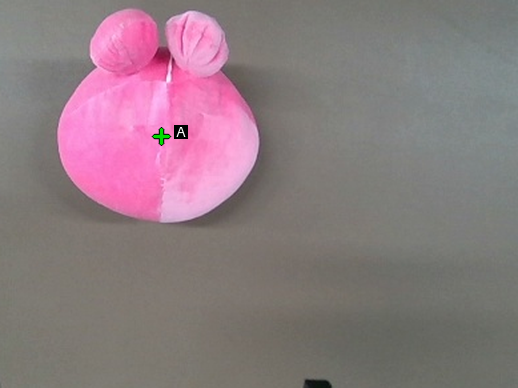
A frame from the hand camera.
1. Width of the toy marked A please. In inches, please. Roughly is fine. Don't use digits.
seven inches
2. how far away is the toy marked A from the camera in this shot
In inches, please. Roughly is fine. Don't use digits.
seventeen inches
